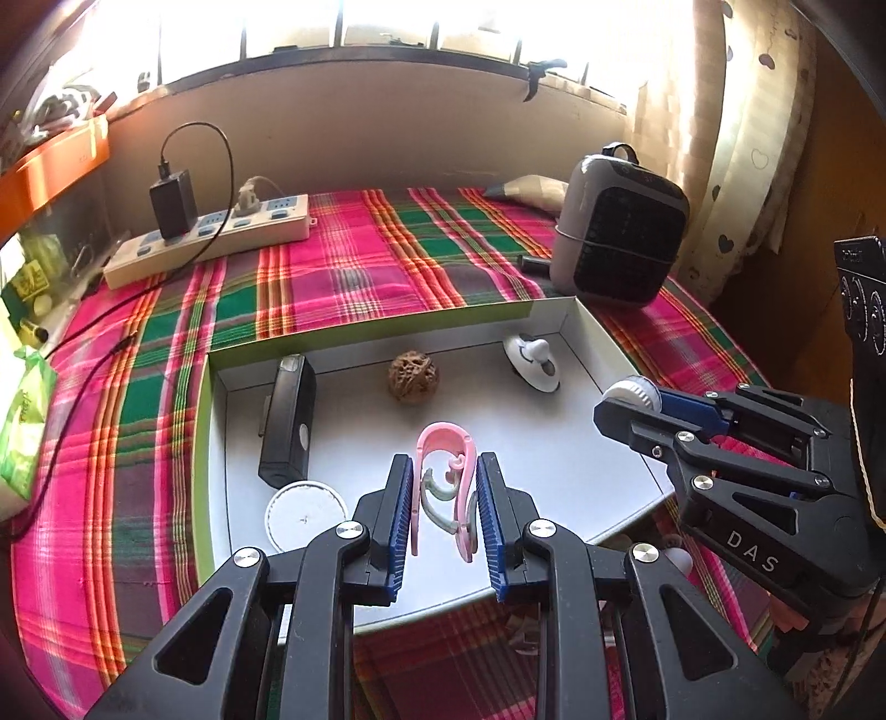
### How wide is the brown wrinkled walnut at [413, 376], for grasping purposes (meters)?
0.027 meters

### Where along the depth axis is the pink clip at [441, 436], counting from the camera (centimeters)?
11.9 centimeters

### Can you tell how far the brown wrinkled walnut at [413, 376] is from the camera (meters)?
0.173 meters

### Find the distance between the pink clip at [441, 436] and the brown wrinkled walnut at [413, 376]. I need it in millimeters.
60 millimeters

